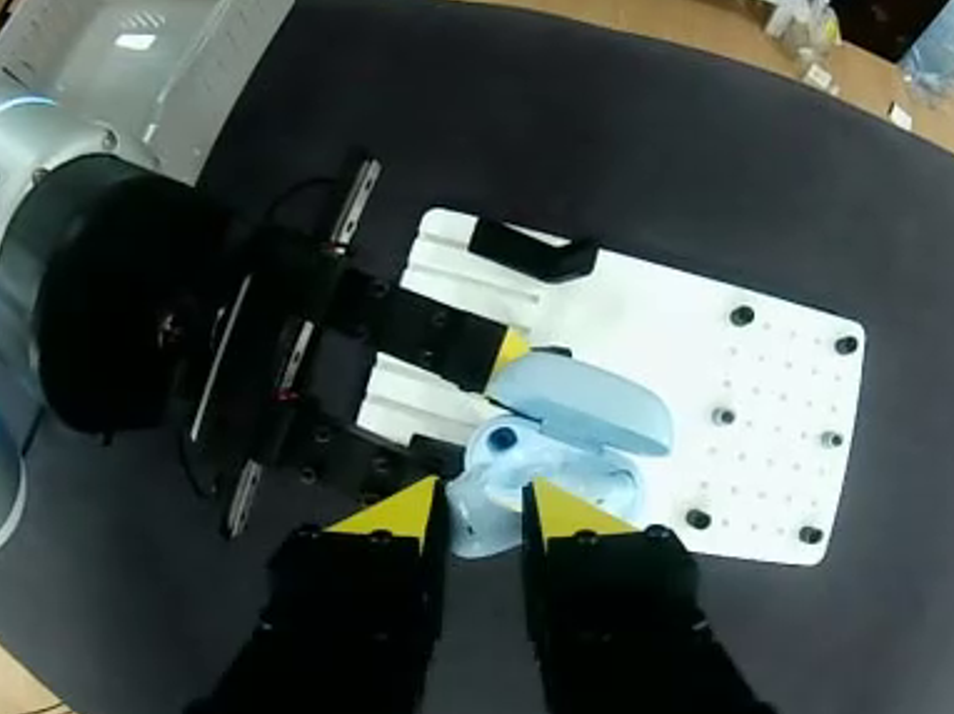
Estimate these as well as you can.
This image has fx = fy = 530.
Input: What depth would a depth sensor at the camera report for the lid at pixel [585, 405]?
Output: Maybe 12.1 centimetres.
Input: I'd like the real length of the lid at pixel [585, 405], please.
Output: Probably 4.5 centimetres.
